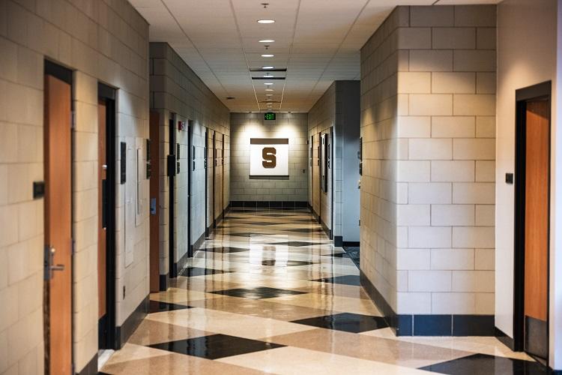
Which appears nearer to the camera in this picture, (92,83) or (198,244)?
(92,83)

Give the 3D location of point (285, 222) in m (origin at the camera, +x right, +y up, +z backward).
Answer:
(0.11, -0.81, -18.22)

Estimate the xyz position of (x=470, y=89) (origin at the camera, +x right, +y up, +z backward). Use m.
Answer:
(1.62, 0.84, -6.73)

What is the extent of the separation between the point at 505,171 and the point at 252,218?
43.5 ft

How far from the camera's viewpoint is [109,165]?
240 inches

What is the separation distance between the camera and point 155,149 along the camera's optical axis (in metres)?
8.76

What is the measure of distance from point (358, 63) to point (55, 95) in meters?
6.77

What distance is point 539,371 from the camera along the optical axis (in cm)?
556

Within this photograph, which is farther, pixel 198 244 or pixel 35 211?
pixel 198 244

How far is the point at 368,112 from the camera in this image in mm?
8641

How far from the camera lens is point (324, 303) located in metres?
8.23

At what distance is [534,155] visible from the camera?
5.93m

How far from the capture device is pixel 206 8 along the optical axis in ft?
22.5

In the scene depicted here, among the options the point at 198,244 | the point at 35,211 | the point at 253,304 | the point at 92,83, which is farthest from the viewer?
the point at 198,244

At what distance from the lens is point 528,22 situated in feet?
19.0

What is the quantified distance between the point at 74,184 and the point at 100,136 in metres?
1.12

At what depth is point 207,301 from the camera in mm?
8305

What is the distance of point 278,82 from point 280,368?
8.45 metres

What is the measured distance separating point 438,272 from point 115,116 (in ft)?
9.93

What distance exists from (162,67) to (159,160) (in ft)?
3.42

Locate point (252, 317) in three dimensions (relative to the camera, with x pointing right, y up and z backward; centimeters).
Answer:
(-27, -124, -748)

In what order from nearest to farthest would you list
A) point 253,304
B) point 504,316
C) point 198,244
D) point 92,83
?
point 92,83 < point 504,316 < point 253,304 < point 198,244
